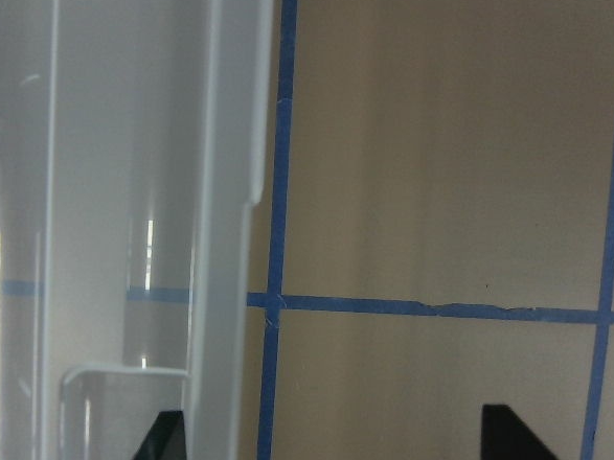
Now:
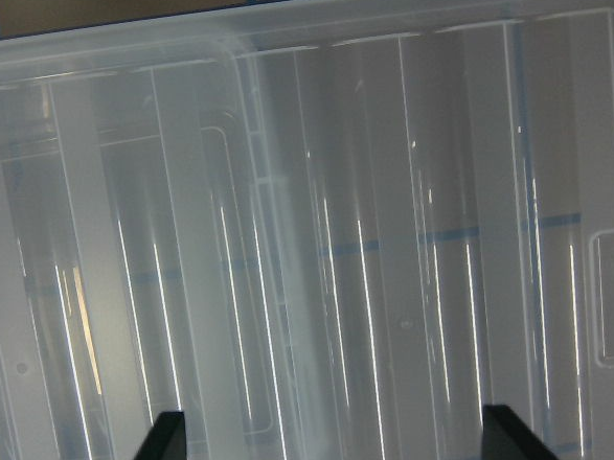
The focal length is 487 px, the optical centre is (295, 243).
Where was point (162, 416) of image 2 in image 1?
on the gripper
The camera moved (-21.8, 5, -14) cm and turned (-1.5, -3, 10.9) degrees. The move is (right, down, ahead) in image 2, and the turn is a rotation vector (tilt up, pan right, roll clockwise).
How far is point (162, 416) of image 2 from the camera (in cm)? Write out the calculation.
Match in image 1: it moves with the camera, so can't triangulate
Estimated depth ~ 14.2 cm
